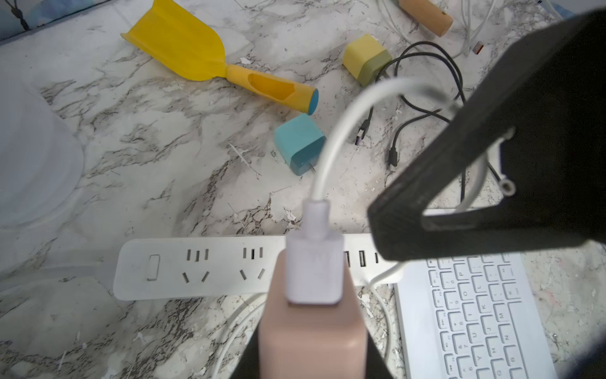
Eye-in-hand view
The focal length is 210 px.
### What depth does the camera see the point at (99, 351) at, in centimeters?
approx. 15.9 cm

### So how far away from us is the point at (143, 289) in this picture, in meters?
approx. 0.153 m

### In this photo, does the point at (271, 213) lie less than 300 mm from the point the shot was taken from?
yes

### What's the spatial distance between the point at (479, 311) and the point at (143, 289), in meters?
approx. 0.295 m

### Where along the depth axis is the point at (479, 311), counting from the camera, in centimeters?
approx. 20.7 cm

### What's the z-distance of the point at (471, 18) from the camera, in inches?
approx. 13.6 in

